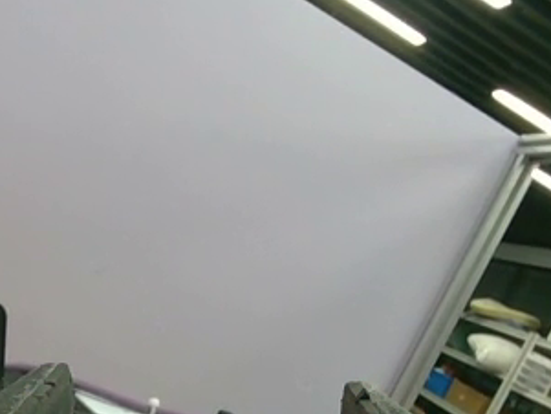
pixel (222, 326) depth (centimetres): 93
pixel (253, 138) vs pixel (438, 48) nearer: pixel (253, 138)
lens-to-pixel (204, 88) distance (centimetres): 91
